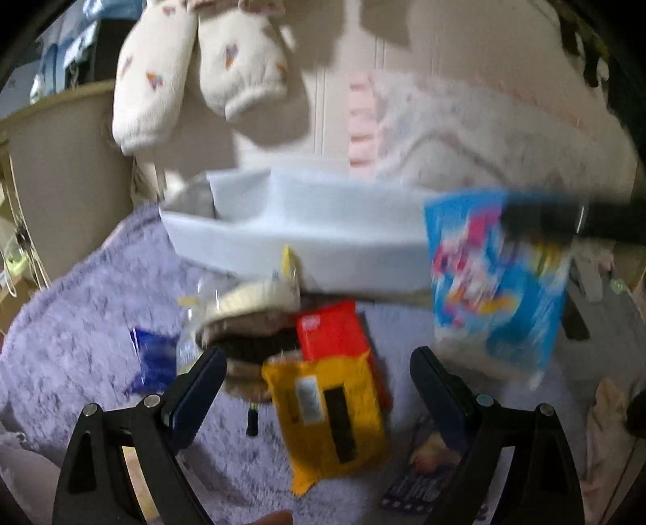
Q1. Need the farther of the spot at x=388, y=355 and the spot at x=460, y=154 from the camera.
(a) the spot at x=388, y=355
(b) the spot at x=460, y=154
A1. (b)

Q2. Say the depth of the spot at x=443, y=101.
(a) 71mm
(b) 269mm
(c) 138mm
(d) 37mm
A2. (b)

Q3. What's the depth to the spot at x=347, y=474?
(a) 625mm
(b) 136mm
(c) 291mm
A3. (b)

